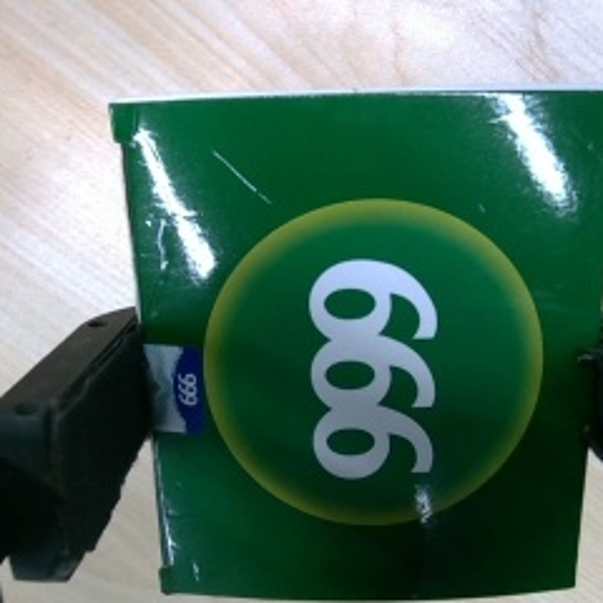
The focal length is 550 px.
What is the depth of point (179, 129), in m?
0.070
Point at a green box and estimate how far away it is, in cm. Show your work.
Location: (370, 227)
Endpoints: (148, 352), (595, 339)
Apparent size = √((595 - 148)² + (352 - 339)²) = 447 px
Real size ≈ 6.4 cm
Distance from the camera = focal length · real size / apparent size = 550 · 6.4 / 447 = 7.9 cm
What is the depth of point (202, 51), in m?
0.151
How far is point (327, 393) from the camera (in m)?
0.077
